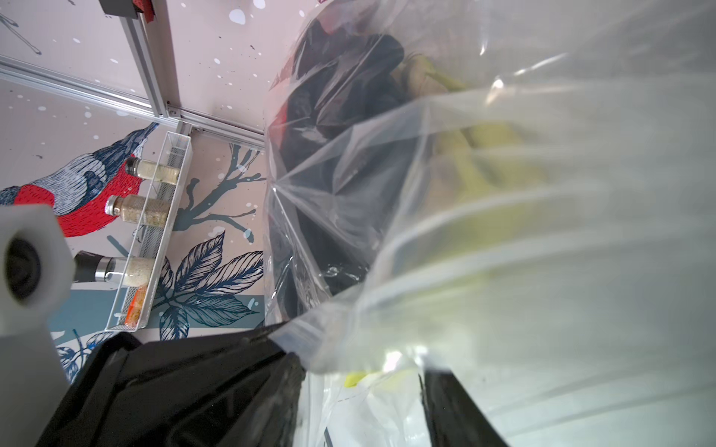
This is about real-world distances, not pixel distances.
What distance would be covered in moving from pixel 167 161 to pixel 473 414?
0.798 metres

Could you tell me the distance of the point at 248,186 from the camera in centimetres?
80.9

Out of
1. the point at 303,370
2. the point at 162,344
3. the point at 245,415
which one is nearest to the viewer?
the point at 245,415

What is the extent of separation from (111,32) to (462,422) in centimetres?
85.9

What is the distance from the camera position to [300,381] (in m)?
0.086

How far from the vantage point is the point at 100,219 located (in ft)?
2.064

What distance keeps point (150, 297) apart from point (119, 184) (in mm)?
308

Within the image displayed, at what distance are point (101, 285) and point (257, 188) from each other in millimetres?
432

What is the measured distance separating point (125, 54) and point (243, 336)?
2.619 feet

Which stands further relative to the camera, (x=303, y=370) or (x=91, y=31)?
(x=91, y=31)

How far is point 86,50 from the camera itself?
0.582 meters

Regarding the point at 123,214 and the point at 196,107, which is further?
the point at 196,107

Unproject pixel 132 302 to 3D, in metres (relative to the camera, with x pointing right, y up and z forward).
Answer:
(-0.481, -0.162, 0.531)

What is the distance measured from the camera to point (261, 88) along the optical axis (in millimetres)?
683

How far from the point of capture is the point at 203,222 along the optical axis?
0.727m

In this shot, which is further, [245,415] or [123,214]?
[123,214]

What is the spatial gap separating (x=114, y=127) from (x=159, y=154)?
11.9cm

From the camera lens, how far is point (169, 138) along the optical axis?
0.657 meters

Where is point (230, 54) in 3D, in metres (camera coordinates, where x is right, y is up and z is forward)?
(-0.308, 0.369, 0.599)

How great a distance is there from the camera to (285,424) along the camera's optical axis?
74 millimetres

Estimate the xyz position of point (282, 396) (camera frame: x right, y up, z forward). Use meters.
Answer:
(-0.023, -0.049, 0.074)

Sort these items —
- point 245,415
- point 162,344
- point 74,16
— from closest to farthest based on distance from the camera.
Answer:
point 245,415
point 162,344
point 74,16

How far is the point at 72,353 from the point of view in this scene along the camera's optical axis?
0.552 m
